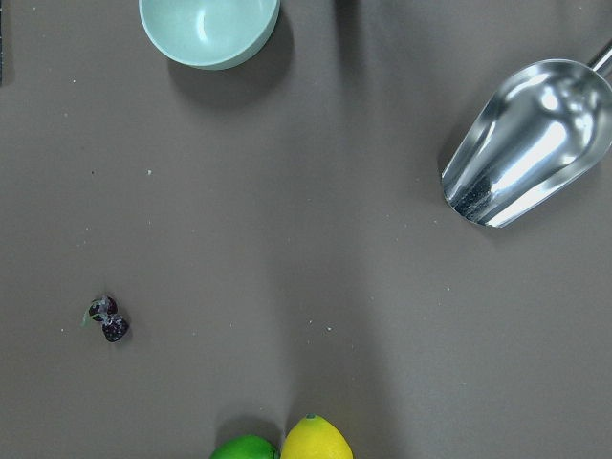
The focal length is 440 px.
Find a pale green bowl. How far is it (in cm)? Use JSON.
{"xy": [208, 29], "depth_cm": 44.7}
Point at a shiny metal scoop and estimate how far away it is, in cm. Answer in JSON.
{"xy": [522, 143], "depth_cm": 37.1}
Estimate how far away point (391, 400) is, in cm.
41.5
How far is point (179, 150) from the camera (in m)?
0.46
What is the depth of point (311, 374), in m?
0.43
